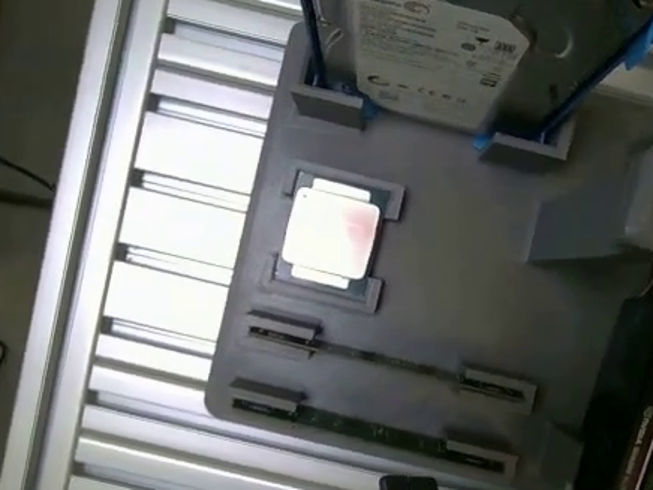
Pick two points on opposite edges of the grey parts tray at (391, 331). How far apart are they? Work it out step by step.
Real size: about 16.7 cm
Opposite edges: (398, 460), (471, 142)
Size in the image = sqrt((471 - 398)^2 + (460 - 142)^2) = 326 px
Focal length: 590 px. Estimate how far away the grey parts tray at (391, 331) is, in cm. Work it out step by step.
Distance from the camera = focal length * real size / size in the image = 590 * 16.7 / 326 = 30.2 cm
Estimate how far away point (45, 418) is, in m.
0.324
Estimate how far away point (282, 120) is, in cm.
29.7
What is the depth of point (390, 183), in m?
0.287
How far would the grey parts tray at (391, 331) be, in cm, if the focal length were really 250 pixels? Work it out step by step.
Distance from the camera = focal length * real size / size in the image = 250 * 16.7 / 326 = 12.8 cm
